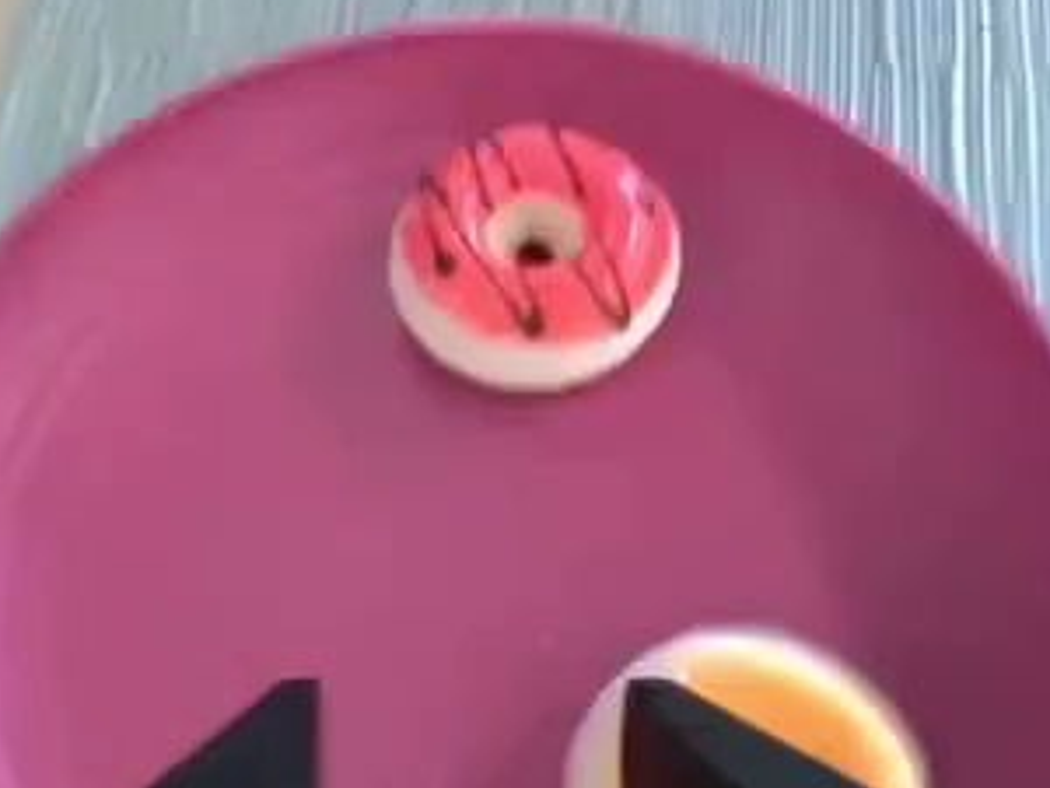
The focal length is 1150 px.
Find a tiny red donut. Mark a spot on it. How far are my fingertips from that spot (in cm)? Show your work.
Where the fingertips would meet: pixel (500, 748), depth ≈ 10.9 cm
Tiny red donut: pixel (537, 232), depth ≈ 19.9 cm
Ahead = object depth - fingertip depth = 19.9 - 10.9 = 9.0 cm
Right of the fingertips ≈ 1.5 cm
Down from the fingertips ≈ -7.5 cm
Straight-line distance = √(ahead² + right² + down²) = √(9.0² + 1.5² + (-7.5)²) = 11.8 cm
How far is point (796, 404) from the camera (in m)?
0.197
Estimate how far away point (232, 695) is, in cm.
19.3
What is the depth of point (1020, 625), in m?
0.170
